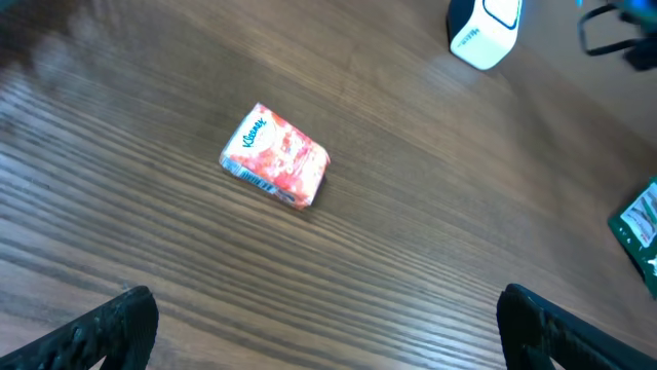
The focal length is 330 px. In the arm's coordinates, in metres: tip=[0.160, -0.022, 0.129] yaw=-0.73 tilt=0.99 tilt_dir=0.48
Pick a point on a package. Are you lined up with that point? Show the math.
Package: pixel (272, 155)
Spot straight below the gripper: (219, 324)
Offset right in the picture ≈ 0.015 m
Offset up in the picture ≈ 0.112 m
Picture right, in the arm's axes = (cos(yaw), sin(yaw)) = (cos(-0.73), sin(-0.73)) = (0.745, -0.667)
Picture up, in the arm's axes = (-sin(yaw), cos(yaw)) = (0.667, 0.745)
Move = offset right * picture right + offset up * picture up = 0.015 * (0.745, -0.667) + 0.112 * (0.667, 0.745) = (0.086, 0.073) m
Goal = tip + move = (0.160, -0.022) + (0.086, 0.073) = (0.246, 0.051) m
Length of the move = sqrt(0.086^2 + 0.073^2) = 0.113 m
Lined up (within 0.02 m)? 0.113 >= 0.02, so no
